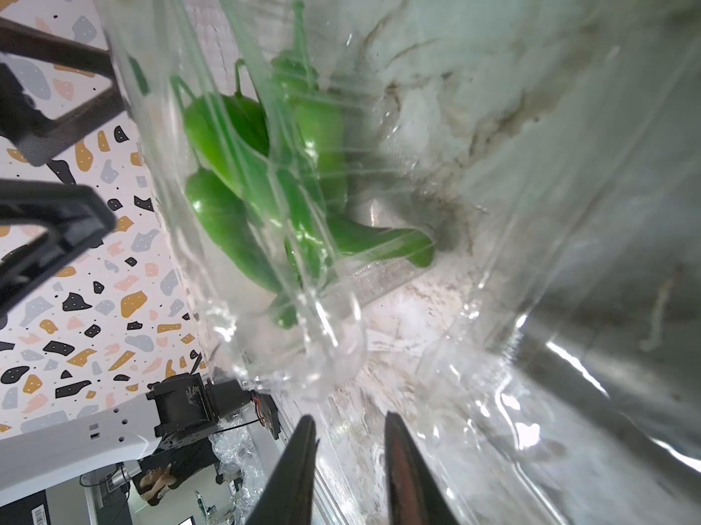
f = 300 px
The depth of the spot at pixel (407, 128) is 10 cm.
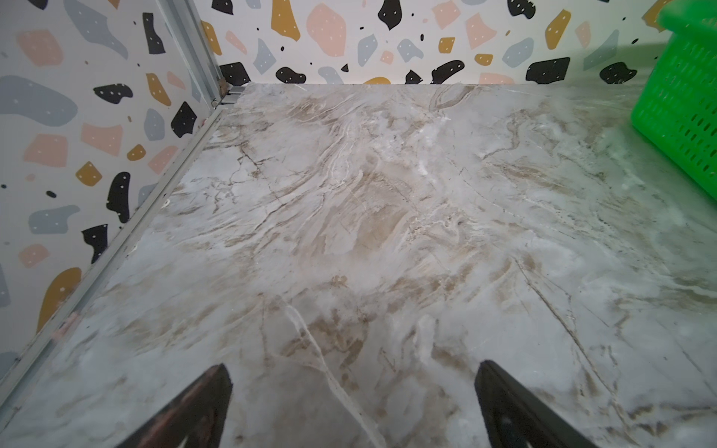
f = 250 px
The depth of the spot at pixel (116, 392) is 15 cm.
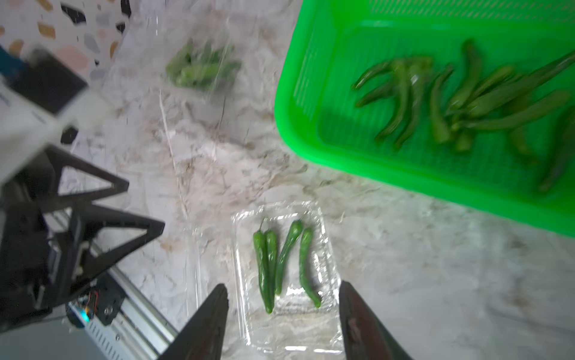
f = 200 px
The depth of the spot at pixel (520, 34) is 25 cm.
